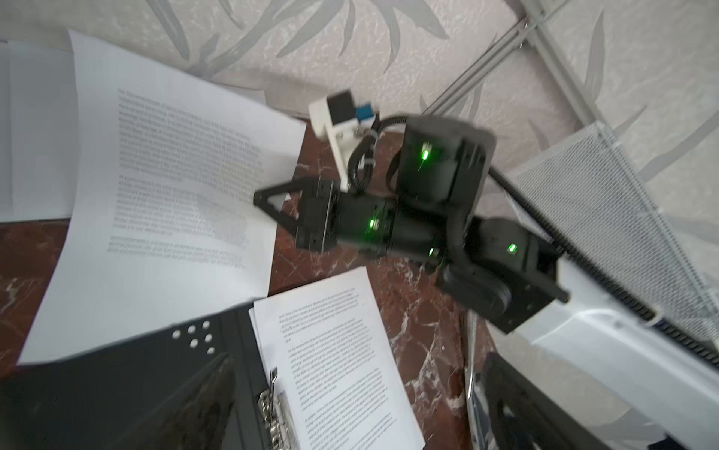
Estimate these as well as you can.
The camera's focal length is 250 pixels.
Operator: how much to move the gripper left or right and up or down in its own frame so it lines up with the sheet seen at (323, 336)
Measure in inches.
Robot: left by 2.0, down by 9.1
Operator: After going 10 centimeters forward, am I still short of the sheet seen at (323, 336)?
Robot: Yep.
